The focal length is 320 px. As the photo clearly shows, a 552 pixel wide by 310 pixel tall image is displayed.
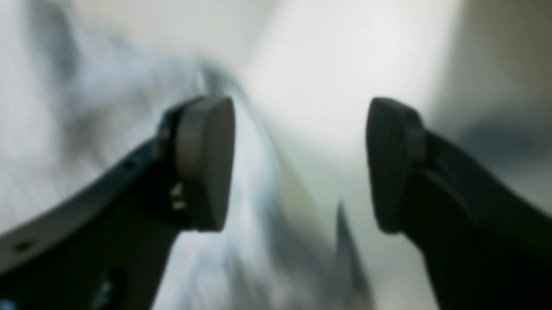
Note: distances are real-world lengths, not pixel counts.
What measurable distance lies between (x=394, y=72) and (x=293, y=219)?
0.100 metres

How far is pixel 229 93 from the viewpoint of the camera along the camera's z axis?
19.4 centimetres

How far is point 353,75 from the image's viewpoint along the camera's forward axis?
179 millimetres

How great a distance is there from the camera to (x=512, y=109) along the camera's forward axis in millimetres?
162

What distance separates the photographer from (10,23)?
22.7 centimetres

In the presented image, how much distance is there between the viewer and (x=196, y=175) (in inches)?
3.42

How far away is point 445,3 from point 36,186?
0.271 metres

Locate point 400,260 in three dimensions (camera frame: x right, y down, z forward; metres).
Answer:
(0.066, 0.056, 0.170)

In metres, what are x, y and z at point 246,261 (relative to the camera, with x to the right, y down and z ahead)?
(-0.016, 0.060, 0.186)

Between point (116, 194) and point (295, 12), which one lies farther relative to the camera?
point (295, 12)

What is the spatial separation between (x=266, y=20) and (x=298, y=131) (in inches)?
2.79

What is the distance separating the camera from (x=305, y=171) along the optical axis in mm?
183

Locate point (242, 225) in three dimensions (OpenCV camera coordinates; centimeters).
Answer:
(-1.9, 4.0, 18.8)

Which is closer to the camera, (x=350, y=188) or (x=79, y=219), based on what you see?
(x=79, y=219)

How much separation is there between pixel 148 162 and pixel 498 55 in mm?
183

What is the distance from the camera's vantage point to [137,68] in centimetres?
20.6

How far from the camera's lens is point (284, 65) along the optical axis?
187mm

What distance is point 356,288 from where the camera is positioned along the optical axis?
6.79 inches

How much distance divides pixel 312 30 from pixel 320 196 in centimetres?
9.7

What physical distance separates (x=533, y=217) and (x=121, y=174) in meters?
0.087
